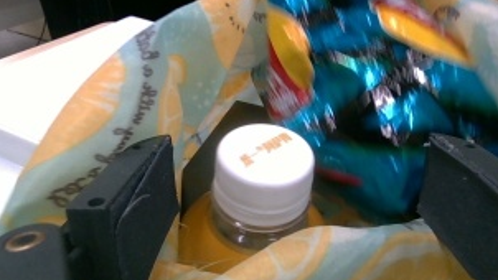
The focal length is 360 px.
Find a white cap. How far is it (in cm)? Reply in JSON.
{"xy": [264, 158], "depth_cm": 10.5}
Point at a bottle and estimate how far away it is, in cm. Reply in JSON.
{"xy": [254, 208], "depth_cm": 10.1}
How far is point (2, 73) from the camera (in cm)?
44.2
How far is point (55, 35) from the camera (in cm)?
138.4
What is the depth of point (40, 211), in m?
0.091
